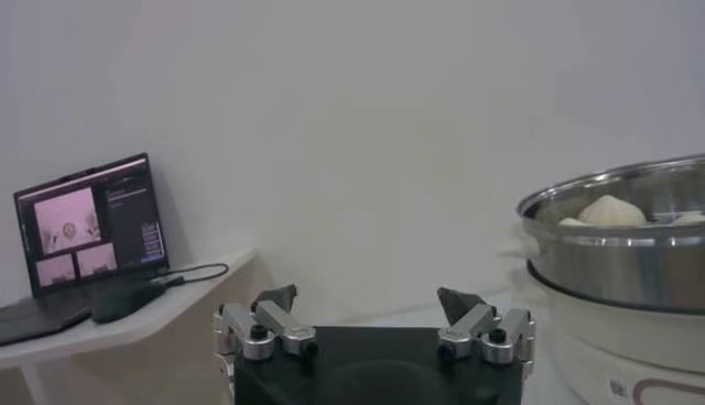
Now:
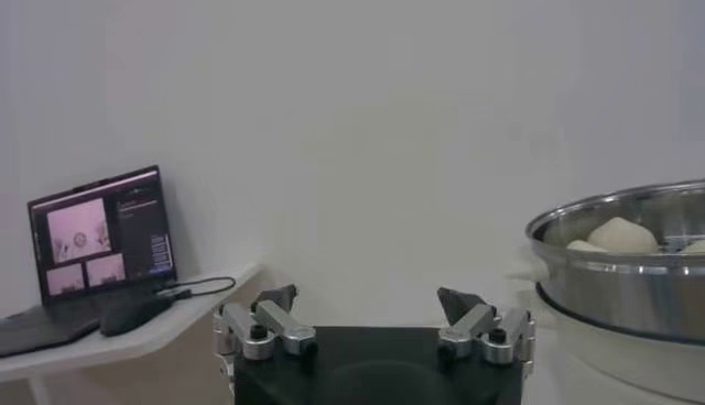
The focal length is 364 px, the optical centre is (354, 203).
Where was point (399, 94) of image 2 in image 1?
[390, 77]
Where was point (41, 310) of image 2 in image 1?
[31, 301]
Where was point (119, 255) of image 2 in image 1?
[110, 245]
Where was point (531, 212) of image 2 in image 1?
[523, 194]
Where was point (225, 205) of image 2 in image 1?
[216, 192]
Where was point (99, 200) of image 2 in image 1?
[87, 190]
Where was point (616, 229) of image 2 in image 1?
[606, 207]
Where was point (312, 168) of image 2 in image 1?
[303, 154]
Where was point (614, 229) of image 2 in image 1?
[604, 207]
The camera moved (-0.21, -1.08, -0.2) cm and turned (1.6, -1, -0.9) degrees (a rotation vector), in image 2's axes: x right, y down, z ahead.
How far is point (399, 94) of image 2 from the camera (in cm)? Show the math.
In image 1: (390, 77)
Lens distortion: small
With the camera's turn undone = (390, 77) rotated by (-1.6, 1, 0.9) degrees = (398, 89)
Shift in y = 89 − 94 = -5 px, too small to triangulate
Estimated depth ≈ 71.4 cm
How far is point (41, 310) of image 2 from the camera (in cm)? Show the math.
In image 1: (31, 301)
Lens distortion: small
With the camera's turn undone = (31, 301) rotated by (-1.6, 1, 0.9) degrees = (38, 305)
Shift in y = 305 − 310 = -5 px, too small to triangulate
Estimated depth ≈ 79.5 cm
